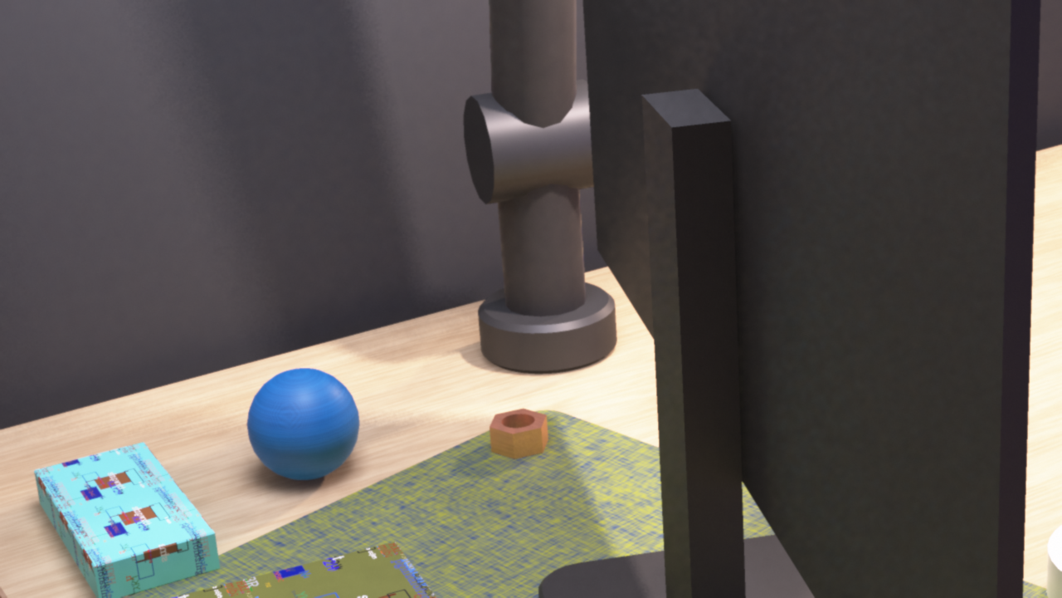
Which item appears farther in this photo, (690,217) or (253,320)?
(253,320)

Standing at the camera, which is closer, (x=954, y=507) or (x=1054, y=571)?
(x=954, y=507)

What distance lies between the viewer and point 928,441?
0.578 meters

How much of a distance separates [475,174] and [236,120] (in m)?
0.174

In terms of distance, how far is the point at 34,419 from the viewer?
49.70 inches

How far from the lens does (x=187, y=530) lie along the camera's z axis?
101.6cm

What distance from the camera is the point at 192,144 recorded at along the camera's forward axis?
1.264 meters

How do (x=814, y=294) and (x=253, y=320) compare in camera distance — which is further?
(x=253, y=320)

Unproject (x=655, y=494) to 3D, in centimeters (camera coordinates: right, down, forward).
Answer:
(7.2, 11.2, 106.8)

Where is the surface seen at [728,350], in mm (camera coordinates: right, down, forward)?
(85, 22, 801)

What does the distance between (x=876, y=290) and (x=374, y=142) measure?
0.765 m

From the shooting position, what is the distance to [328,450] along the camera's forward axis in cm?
108.8

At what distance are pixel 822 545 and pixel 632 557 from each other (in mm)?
278

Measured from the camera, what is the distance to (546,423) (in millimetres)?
1139

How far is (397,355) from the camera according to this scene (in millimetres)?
1289

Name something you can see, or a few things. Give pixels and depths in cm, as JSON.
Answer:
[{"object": "box", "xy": [126, 522], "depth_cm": 103.0}]

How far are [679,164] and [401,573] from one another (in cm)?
29.1

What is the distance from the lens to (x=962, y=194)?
0.523 meters
